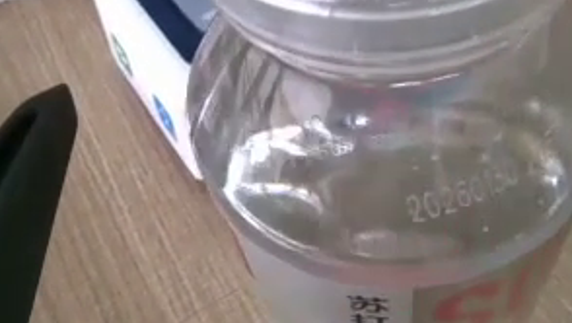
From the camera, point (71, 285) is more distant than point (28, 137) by 15 cm.
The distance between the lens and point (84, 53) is 32 cm.
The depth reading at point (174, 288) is 24 cm.
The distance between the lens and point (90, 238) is 26 cm.
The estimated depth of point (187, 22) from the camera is 24 cm.
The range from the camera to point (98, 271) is 25 cm.
